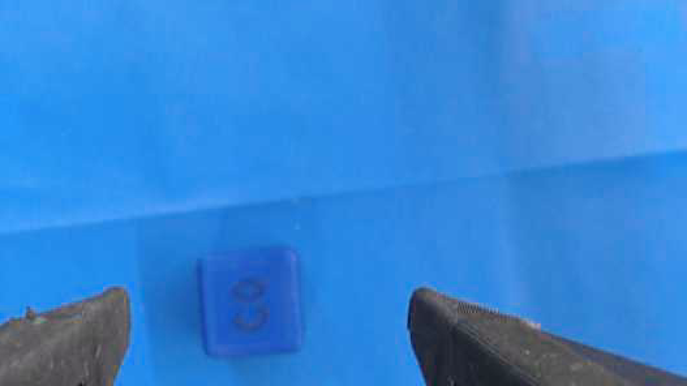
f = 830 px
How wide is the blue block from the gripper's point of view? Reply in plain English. About 4.0 centimetres across.
